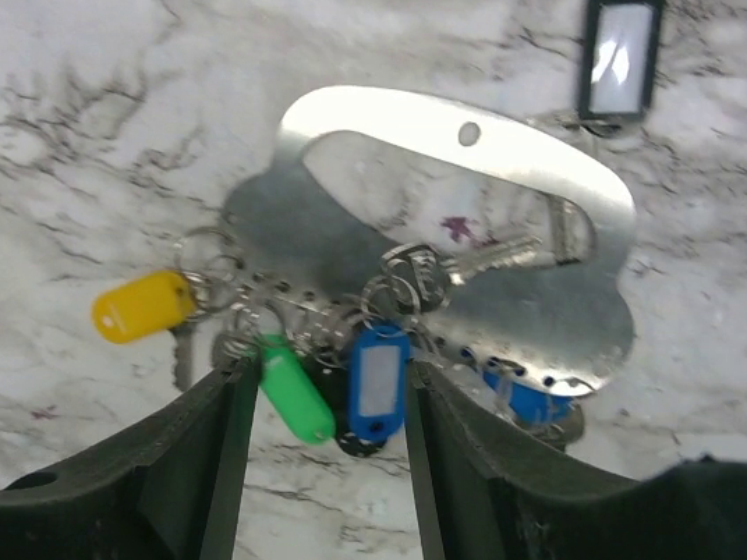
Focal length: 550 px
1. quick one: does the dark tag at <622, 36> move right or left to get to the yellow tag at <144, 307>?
Left
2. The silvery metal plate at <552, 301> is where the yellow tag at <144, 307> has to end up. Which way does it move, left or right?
Right
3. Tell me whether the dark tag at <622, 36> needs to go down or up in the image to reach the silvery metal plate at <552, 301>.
Down
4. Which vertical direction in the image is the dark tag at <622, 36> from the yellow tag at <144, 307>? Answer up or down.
Up
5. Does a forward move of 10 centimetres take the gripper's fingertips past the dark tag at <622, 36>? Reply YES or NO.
YES
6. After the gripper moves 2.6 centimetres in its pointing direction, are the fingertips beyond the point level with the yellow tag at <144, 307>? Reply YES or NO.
NO
